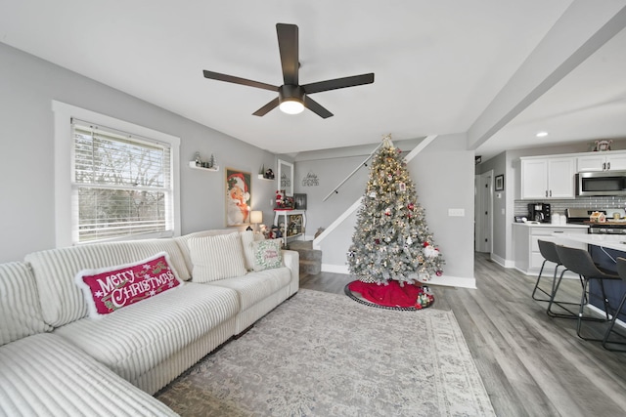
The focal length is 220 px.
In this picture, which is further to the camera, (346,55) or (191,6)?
(346,55)

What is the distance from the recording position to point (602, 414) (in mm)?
1335

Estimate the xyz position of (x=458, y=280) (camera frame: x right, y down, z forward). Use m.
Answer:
(2.30, 1.15, 3.55)

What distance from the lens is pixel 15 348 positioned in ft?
3.83

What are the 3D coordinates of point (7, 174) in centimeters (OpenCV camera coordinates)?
(-230, -26, 169)

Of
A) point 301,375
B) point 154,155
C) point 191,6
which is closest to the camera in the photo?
point 191,6

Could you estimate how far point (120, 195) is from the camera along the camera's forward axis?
7.88 feet

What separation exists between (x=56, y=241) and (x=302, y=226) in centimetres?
408

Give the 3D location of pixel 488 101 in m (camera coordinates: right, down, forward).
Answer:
(1.96, -1.20, 2.50)

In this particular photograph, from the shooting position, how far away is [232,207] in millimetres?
3801

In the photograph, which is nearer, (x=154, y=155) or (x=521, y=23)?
(x=521, y=23)

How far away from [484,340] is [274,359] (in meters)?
1.92

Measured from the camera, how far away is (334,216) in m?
5.54

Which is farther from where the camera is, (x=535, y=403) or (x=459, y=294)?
(x=459, y=294)

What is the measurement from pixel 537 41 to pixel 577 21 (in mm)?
347

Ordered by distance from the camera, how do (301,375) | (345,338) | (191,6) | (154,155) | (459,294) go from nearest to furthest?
(191,6)
(301,375)
(345,338)
(154,155)
(459,294)

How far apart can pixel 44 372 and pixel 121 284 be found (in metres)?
0.76

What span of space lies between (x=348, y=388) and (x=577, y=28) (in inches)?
102

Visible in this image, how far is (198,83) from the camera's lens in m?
2.17

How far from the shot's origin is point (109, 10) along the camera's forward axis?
138cm

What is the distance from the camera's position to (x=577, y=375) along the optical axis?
1.63 metres

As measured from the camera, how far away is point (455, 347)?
1.96m

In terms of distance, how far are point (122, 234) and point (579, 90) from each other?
4488 mm
